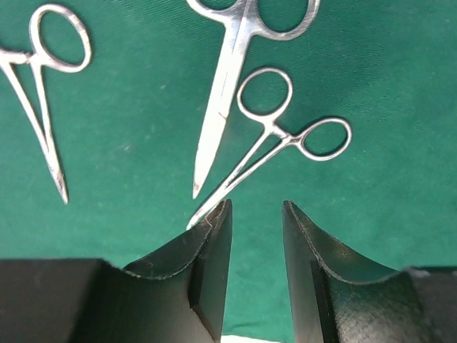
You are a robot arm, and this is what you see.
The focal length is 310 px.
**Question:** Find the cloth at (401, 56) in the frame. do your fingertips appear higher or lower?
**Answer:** The fingertips are lower in the frame.

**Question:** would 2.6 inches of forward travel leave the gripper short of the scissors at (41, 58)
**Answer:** No.

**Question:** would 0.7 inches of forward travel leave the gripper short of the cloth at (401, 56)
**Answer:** Yes.

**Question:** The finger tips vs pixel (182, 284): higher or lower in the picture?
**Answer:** The finger tips are higher in the picture.

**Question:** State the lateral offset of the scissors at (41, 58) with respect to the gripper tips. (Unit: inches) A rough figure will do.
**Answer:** Best guess: 4 inches to the left.

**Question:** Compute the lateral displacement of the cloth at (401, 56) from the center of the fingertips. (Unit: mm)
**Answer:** Best guess: 62 millimetres to the right.

